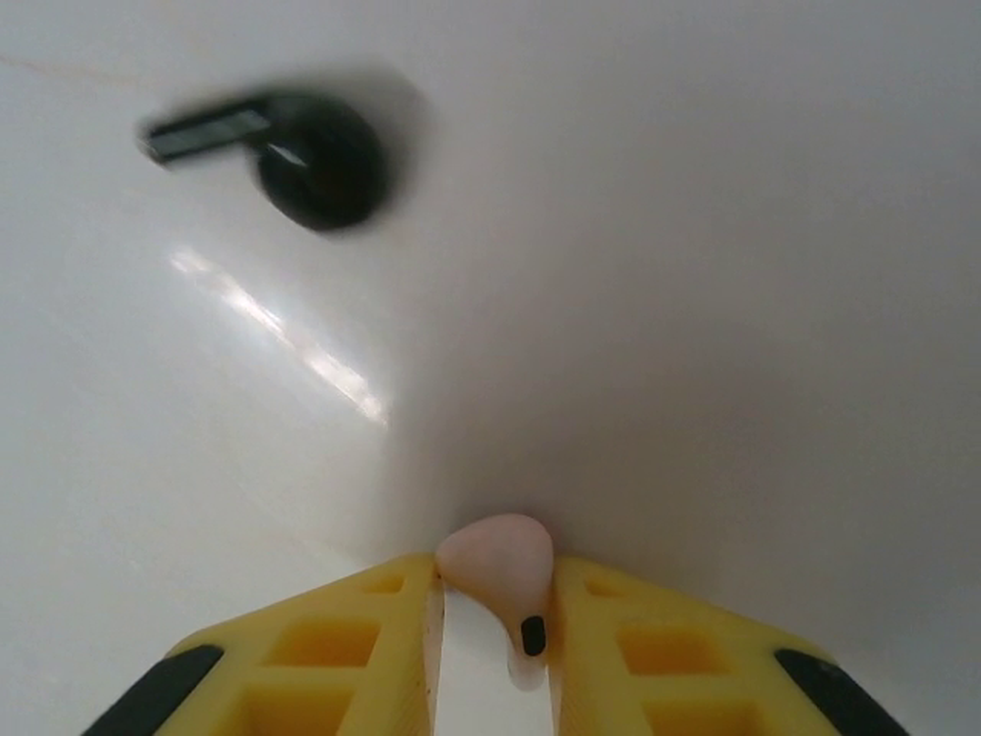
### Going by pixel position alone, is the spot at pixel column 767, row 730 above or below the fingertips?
below

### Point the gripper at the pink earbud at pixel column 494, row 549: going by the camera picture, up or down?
up

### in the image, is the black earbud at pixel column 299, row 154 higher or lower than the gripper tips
higher

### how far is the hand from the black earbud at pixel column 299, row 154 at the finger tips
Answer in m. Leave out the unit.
0.067

